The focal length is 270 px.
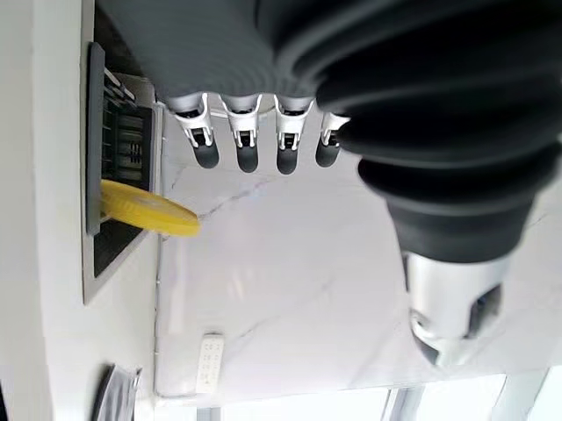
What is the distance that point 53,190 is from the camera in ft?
0.704

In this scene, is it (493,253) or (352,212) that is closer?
(493,253)

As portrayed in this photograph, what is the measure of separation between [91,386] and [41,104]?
1.019ft

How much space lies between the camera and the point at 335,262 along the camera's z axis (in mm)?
927

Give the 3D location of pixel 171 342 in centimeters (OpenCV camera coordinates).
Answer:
(-36.3, 37.3, 87.0)

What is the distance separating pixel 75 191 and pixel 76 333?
0.145m

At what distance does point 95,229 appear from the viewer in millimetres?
296

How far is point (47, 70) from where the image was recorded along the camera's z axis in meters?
0.193

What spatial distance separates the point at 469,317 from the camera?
10.0 cm

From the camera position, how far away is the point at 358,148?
2.80 inches

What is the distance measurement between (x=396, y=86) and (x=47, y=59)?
0.822 ft

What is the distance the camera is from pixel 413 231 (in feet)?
0.253

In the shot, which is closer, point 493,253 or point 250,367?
point 493,253

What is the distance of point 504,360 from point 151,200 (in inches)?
56.59

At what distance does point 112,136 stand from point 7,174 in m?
0.394

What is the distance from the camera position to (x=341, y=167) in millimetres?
845

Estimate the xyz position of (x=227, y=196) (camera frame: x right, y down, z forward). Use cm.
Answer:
(-16.9, -8.2, 79.1)

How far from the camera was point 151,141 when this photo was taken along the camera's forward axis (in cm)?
57.1

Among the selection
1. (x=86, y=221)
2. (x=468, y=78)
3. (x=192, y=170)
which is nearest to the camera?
(x=468, y=78)

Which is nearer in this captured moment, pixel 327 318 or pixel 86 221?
pixel 86 221

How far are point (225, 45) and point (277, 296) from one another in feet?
2.931

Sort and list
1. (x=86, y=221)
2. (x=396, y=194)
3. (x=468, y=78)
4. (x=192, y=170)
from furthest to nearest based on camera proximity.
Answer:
(x=192, y=170) → (x=86, y=221) → (x=396, y=194) → (x=468, y=78)

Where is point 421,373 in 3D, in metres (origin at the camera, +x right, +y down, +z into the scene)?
(0.573, 0.631, 1.164)
